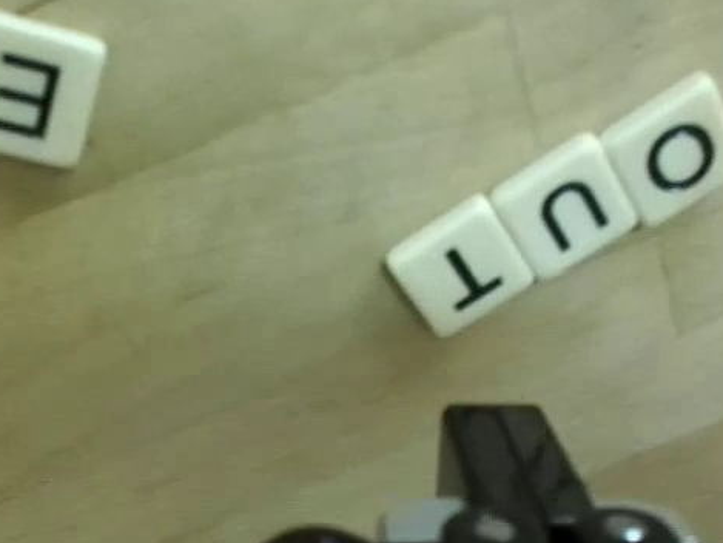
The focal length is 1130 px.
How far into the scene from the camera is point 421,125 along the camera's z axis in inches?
6.86

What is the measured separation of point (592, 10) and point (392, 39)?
30 mm

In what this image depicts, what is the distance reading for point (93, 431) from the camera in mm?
189

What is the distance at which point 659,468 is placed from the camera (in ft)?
0.725

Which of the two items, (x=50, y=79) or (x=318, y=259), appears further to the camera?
(x=318, y=259)

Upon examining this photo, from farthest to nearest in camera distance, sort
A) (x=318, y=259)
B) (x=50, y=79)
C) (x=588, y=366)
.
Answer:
(x=588, y=366), (x=318, y=259), (x=50, y=79)

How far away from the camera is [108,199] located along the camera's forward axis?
169 mm

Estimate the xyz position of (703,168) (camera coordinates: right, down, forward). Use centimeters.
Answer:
(5.5, -1.6, 18.9)

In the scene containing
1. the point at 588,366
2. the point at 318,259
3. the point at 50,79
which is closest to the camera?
the point at 50,79

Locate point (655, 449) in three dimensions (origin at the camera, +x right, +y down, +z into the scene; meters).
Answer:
(0.056, 0.034, 0.219)

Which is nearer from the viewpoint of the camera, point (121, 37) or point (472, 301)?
point (121, 37)

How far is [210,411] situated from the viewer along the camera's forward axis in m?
0.192

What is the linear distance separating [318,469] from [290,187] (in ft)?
0.187

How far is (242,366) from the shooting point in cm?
18.8

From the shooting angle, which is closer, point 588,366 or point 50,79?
point 50,79

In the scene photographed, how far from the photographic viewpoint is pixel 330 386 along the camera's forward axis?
0.639 ft

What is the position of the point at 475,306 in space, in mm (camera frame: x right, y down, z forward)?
(19, 6, 192)

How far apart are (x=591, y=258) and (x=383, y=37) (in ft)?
0.179

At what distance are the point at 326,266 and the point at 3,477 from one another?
67 mm

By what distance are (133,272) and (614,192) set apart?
0.256ft

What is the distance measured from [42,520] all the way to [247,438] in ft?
0.130

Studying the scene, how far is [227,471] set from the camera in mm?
199

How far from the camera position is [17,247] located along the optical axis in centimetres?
16.9
